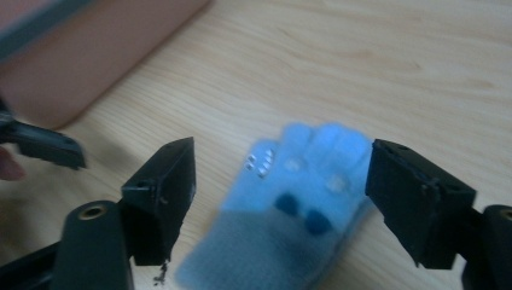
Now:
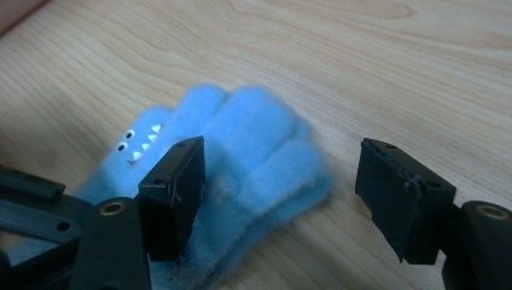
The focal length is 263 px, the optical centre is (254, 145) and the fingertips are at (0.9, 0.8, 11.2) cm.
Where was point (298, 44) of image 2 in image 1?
[348, 91]
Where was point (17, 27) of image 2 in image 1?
[116, 89]
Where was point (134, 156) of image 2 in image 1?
[261, 172]
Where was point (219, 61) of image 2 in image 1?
[293, 105]
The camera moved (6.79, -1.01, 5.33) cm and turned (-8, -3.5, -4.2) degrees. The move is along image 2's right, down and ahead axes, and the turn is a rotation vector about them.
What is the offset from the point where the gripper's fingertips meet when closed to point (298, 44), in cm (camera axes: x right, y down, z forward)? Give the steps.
Same point in image 1: (348, 91)
Lens distortion: small
With the camera's turn undone = (348, 91) rotated by (8, 3.5, 4.2) degrees = (376, 58)
Shift in x = 376 - 298 = 78 px
Pixels from centre = 376 - 254 = 122 px
Depth = (focal length × move right - pixels from centre × move ahead) / shift = (263 × 6.79 - 122 × 5.33) / 78 = (1785.77 - 650.26) / 78 = 1135.51 / 78 = 14.6 cm
Right of the camera = (x - centre x) × depth / focal length = (298 - 254) × 14.6 / 263 = 2.4 cm
Down from the camera = (y - centre y) × depth / focal length = (44 - 145) × 14.6 / 263 = -5.6 cm
From the fingertips = (right, down, depth) - fingertips = (2.4, -5.6, 14.6) - (0.9, 0.8, 11.2) = (1.5, -6.4, 3.4) cm
Is that point where the fingertips would close? no
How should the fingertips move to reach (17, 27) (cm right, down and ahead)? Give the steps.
Same point in image 1: (116, 89)
Lens distortion: small
With the camera's turn undone = (116, 89) rotated by (8, 3.5, 4.2) degrees = (136, 42)
Shift in x = 136 - 17 = 119 px
Pixels from centre = 136 - 254 = -118 px
Depth = (focal length × move right - pixels from centre × move ahead) / shift = (263 × 6.79 - (-118) × 5.33) / 119 = (1785.77 - (-628.94)) / 119 = 2414.71 / 119 = 20.3 cm
Right of the camera ≈ -18.5 cm
Down from the camera ≈ -9.2 cm
From the fingertips = (right, down, depth) - fingertips = (-18.5, -9.2, 20.3) - (0.9, 0.8, 11.2) = (-19.4, -10.0, 9.1) cm
Is that point where the fingertips would close? no
